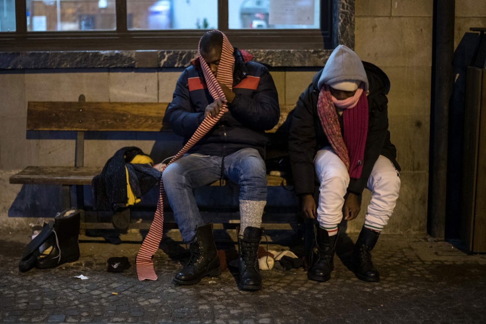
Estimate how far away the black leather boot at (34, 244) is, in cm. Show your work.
Edges: (50, 220), (22, 272)
Actual span ≈ 43.7 cm
Span in pixels = sqrt((50 - 22)^2 + (272 - 220)^2) = 59 px
Focal length ≈ 620 px
Distance = focal length * actual span / span in pixels = 620 * 43.7 / 59 = 459.2 cm
